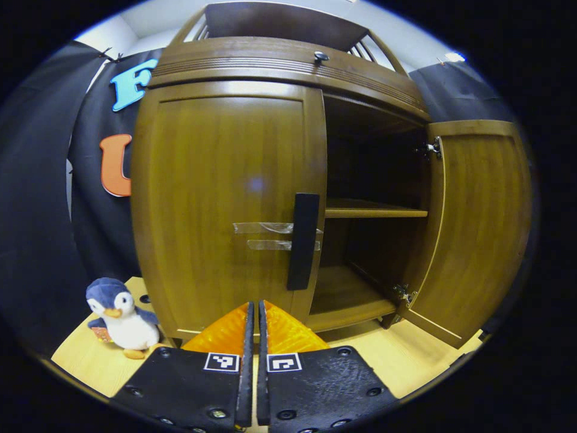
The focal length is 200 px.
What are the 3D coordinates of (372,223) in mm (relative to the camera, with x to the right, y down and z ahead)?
(261, 23, 552)

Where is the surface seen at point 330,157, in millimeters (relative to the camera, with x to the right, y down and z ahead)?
(148, -224, 610)

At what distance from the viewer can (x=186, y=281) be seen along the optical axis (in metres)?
0.241

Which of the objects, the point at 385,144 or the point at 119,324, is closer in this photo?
the point at 119,324

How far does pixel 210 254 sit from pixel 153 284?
119 mm

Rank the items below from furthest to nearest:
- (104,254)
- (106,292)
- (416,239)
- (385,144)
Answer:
(104,254)
(385,144)
(416,239)
(106,292)

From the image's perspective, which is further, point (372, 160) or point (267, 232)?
point (372, 160)

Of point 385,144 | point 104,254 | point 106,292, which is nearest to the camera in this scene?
point 106,292

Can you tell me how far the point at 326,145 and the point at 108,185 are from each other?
2.557 ft

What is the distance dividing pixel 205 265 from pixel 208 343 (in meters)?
0.184

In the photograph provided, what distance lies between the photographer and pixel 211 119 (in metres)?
0.203

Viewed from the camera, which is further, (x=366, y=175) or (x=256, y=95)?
(x=366, y=175)

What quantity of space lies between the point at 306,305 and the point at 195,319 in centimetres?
19.7

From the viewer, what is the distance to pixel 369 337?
0.378 meters

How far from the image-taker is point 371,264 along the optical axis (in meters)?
0.546

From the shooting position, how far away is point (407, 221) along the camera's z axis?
1.313 feet

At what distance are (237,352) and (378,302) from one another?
48.1 centimetres

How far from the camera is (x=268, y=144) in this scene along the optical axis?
230mm

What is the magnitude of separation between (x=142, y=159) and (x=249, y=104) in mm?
165

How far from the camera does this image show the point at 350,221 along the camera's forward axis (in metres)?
0.669

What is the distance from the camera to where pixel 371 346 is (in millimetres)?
340

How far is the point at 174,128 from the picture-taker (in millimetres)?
191

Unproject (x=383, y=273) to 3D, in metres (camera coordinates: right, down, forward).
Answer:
(0.276, 0.178, 0.480)
